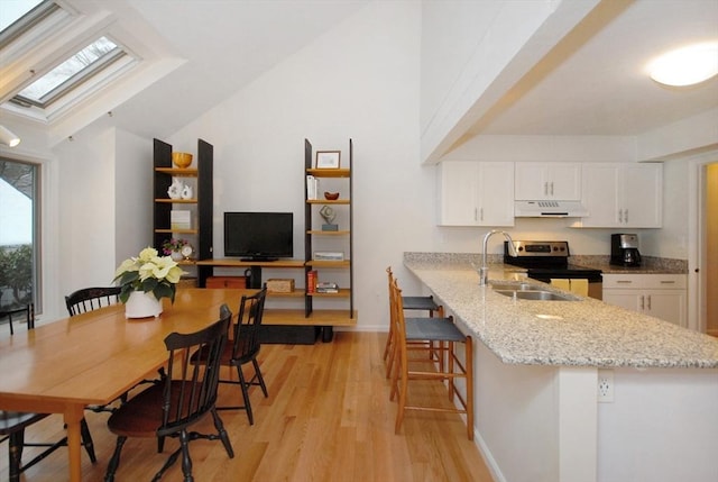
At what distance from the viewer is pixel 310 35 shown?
417 cm

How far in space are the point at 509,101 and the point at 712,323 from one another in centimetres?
338

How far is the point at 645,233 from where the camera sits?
4.10 meters

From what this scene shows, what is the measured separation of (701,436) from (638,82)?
236 cm

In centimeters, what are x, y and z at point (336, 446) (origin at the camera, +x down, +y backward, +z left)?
(122, -205, 14)

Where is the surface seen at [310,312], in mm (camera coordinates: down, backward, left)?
(840, -4039, 571)

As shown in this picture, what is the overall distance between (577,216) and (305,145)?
313 cm

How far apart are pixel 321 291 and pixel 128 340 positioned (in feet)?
7.81

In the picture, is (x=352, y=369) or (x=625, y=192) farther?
(x=625, y=192)

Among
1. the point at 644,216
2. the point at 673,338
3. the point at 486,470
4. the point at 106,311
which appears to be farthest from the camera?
the point at 644,216

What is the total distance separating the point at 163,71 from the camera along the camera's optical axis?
3.31m

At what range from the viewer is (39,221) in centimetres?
329

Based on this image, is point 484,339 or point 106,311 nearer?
point 484,339

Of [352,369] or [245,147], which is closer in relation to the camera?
[352,369]

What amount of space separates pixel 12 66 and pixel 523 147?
4713 millimetres

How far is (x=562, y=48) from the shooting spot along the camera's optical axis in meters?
2.03

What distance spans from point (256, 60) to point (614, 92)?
11.7ft

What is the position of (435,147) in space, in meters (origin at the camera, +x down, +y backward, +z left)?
(-0.90, -3.34, -0.74)

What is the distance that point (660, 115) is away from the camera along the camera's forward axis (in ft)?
10.7

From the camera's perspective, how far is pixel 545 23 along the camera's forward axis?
1.35 meters

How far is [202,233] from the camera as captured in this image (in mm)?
3996

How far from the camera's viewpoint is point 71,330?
1.86 meters

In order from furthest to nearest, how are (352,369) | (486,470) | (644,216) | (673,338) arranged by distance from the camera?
(644,216) > (352,369) > (486,470) > (673,338)
